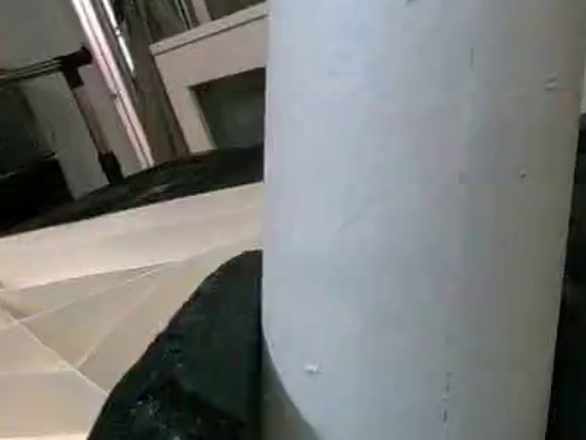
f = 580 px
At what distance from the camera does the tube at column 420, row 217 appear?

Roughly 2.6 inches from the viewpoint.

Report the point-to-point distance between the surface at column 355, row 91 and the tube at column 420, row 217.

Around 0.6 inches.

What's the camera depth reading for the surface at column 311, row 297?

About 2.9 inches.

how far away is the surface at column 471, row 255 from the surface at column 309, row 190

~0.8 inches

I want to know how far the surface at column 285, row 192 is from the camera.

Estimated at 3.0 inches.

